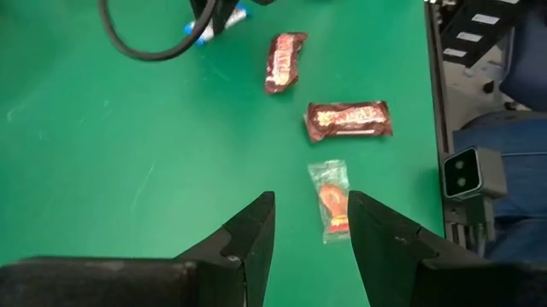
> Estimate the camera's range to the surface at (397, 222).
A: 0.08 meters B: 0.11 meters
A
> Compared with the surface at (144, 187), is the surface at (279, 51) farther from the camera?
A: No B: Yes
B
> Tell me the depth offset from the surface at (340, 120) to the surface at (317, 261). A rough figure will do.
-0.04 meters
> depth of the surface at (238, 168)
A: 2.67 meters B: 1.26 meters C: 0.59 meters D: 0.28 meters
D
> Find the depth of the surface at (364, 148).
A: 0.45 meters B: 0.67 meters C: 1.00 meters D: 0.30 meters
D
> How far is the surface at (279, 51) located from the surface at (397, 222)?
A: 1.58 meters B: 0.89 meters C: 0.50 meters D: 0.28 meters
D
